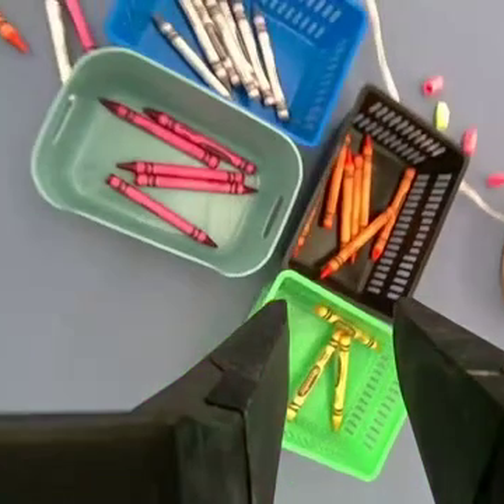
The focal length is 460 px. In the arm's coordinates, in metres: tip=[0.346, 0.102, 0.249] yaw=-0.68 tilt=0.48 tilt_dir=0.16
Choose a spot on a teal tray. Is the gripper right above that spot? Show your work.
Teal tray: pixel (81, 157)
Spot straight below the gripper: (203, 271)
Error right in the picture ≈ -0.085 m
Error up in the picture ≈ 0.081 m
Picture right, in the arm's axes = (cos(yaw), sin(yaw)) = (cos(-0.68), sin(-0.68)) = (0.778, -0.629)
Picture up, in the arm's axes = (-sin(yaw), cos(yaw)) = (0.629, 0.778)
Move = error right × picture right + error up × picture up = -0.085 × (0.778, -0.629) + 0.081 × (0.629, 0.778) = (-0.015, 0.116) m
Goal = tip + move = (0.346, 0.102) + (-0.015, 0.116) = (0.331, 0.218) m
Length of the move = √((-0.015)² + 0.116²) = 0.117 m
Lined up (within 0.02 m)? 0.117 ≥ 0.02, so no
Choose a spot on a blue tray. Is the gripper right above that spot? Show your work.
Blue tray: pixel (275, 30)
Spot straight below the gripper: (203, 271)
Error right in the picture ≈ 0.054 m
Error up in the picture ≈ 0.192 m
Picture right, in the arm's axes = (cos(yaw), sin(yaw)) = (cos(-0.68), sin(-0.68)) = (0.778, -0.629)
Picture up, in the arm's axes = (-sin(yaw), cos(yaw)) = (0.629, 0.778)
Move = error right × picture right + error up × picture up = 0.054 × (0.778, -0.629) + 0.192 × (0.629, 0.778) = (0.163, 0.115) m
Goal = tip + move = (0.346, 0.102) + (0.163, 0.115) = (0.509, 0.217) m
Length of the move = √(0.163² + 0.115²) = 0.199 m
Lined up (within 0.02 m)? 0.199 ≥ 0.02, so no
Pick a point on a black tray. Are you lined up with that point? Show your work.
Black tray: pixel (389, 196)
Spot straight below the gripper: (203, 271)
Error right in the picture ≈ 0.166 m
Error up in the picture ≈ 0.065 m
Picture right, in the arm's axes = (cos(yaw), sin(yaw)) = (cos(-0.68), sin(-0.68)) = (0.778, -0.629)
Picture up, in the arm's axes = (-sin(yaw), cos(yaw)) = (0.629, 0.778)
Move = error right × picture right + error up × picture up = 0.166 × (0.778, -0.629) + 0.065 × (0.629, 0.778) = (0.170, -0.054) m
Goal = tip + move = (0.346, 0.102) + (0.170, -0.054) = (0.516, 0.048) m
Length of the move = √(0.170² + (-0.054)²) = 0.178 m
Lined up (within 0.02 m)? 0.178 ≥ 0.02, so no
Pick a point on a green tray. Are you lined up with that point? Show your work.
Green tray: pixel (326, 380)
Spot straight below the gripper: (203, 271)
Error right in the picture ≈ 0.107 m
Error up in the picture ≈ -0.096 m
Picture right, in the arm's axes = (cos(yaw), sin(yaw)) = (cos(-0.68), sin(-0.68)) = (0.778, -0.629)
Picture up, in the arm's axes = (-sin(yaw), cos(yaw)) = (0.629, 0.778)
Move = error right × picture right + error up × picture up = 0.107 × (0.778, -0.629) + (-0.096) × (0.629, 0.778) = (0.023, -0.142) m
Goal = tip + move = (0.346, 0.102) + (0.023, -0.142) = (0.369, -0.040) m
Length of the move = √(0.023² + (-0.142)²) = 0.144 m
Lined up (within 0.02 m)? 0.144 ≥ 0.02, so no
